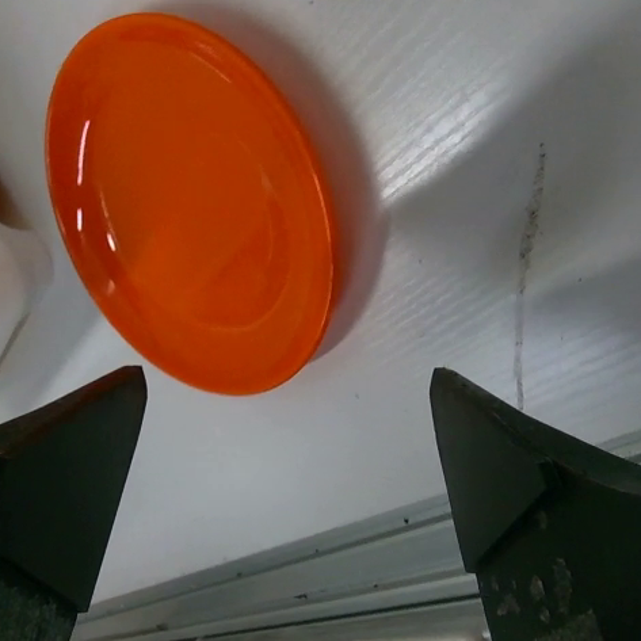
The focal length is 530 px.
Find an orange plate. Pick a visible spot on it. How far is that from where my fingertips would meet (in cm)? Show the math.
Where the fingertips would meet: at (284, 380), depth ≈ 14.9 cm
Orange plate: at (190, 194), depth ≈ 21.2 cm
Forward = object depth - fingertip depth = 21.2 - 14.9 = 6.3 cm
Right of the fingertips ≈ -4.0 cm
Down from the fingertips ≈ -6.6 cm
Total distance = √(forward² + right² + down²) = √(6.3² + (-4.0)² + (-6.6)²) = 10.0 cm
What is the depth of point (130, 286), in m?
0.25
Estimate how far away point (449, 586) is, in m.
0.24
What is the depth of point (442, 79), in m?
0.15
